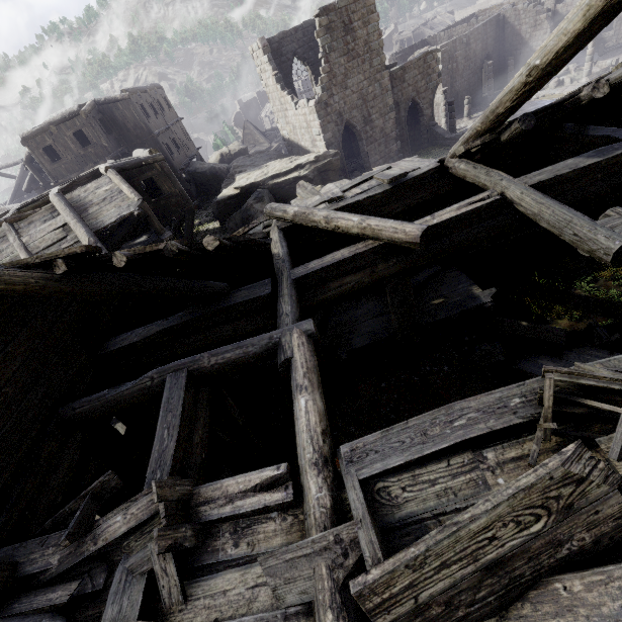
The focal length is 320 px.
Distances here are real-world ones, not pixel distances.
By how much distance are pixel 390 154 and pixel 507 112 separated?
20226mm

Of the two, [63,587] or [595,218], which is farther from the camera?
[595,218]

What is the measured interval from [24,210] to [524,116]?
17195mm

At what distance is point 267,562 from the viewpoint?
2995 mm

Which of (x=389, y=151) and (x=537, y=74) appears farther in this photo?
(x=389, y=151)

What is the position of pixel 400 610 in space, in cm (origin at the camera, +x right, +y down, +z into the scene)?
(59, 200, 218)

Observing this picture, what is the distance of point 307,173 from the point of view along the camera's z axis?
1924 centimetres

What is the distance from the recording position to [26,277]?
458cm

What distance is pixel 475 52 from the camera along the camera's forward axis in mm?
34263

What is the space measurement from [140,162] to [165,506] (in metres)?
16.1

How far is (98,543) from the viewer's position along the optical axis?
3.46 metres

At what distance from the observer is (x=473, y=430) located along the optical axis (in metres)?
3.08

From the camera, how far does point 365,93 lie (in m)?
21.0

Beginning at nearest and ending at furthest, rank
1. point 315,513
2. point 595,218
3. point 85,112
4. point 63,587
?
point 315,513
point 63,587
point 595,218
point 85,112

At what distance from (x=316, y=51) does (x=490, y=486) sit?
2935 centimetres

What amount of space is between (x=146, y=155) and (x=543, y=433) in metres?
18.6

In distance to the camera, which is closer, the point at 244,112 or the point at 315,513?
the point at 315,513

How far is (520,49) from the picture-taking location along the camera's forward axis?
34.7 metres

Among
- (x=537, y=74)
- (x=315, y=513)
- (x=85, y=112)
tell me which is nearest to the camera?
(x=315, y=513)

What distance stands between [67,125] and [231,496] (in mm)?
26104

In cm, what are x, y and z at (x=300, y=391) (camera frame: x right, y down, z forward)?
(-13, 102, 409)

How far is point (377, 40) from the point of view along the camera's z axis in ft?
66.0

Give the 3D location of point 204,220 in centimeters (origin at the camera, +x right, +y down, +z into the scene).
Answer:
(-777, -658, 2354)
